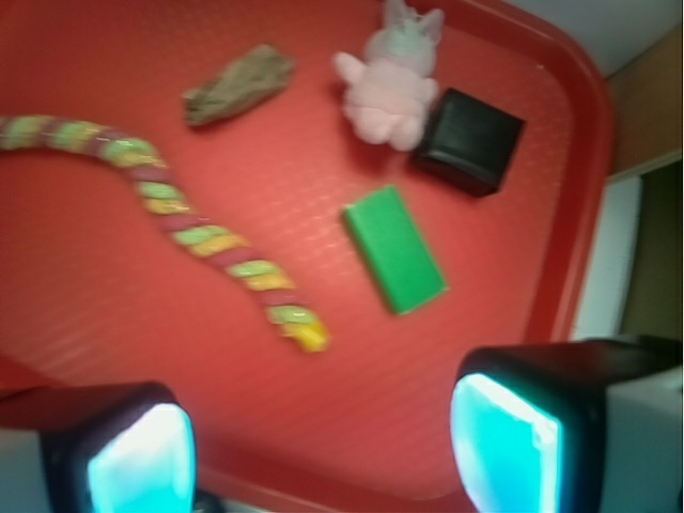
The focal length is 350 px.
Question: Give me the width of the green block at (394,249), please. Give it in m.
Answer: Somewhere near 0.031 m.

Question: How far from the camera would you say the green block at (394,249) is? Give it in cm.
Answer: Estimated at 17.1 cm.

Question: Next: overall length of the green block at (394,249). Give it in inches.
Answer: 2.4 in, roughly.

